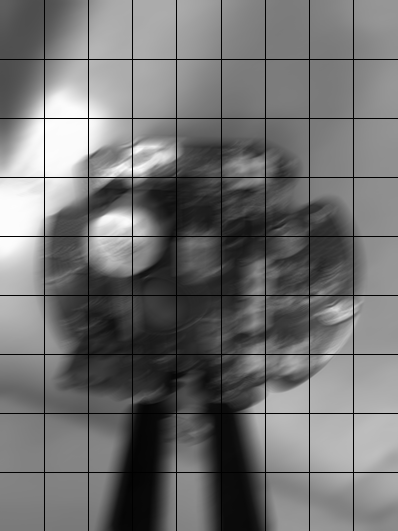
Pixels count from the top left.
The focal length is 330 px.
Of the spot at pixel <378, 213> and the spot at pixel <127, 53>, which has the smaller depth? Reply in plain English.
The nearer to the camera, of the spot at pixel <378, 213> and the spot at pixel <127, 53>, is the spot at pixel <127, 53>.

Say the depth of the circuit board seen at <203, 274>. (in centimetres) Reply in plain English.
Relative to the camera, the circuit board seen at <203, 274> sits at a depth of 9.9cm.

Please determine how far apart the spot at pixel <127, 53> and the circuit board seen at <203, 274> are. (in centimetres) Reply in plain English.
Going straight from the spot at pixel <127, 53> to the circuit board seen at <203, 274> covers 6.2cm.

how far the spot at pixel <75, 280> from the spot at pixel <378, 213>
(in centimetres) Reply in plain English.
The 3D distance between the spot at pixel <75, 280> and the spot at pixel <378, 213> comes to 10.0cm.

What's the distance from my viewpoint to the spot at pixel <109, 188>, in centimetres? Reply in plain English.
The spot at pixel <109, 188> has a depth from the camera of 8.8cm.

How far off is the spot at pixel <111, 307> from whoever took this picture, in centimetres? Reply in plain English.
By my estimate, the spot at pixel <111, 307> is 10.4cm from the camera.

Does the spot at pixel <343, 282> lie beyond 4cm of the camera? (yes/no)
yes

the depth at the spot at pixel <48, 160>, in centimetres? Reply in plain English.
The depth of the spot at pixel <48, 160> is 8.9cm.

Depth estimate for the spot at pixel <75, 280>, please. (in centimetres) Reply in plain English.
The spot at pixel <75, 280> sits 10.0cm from the camera.

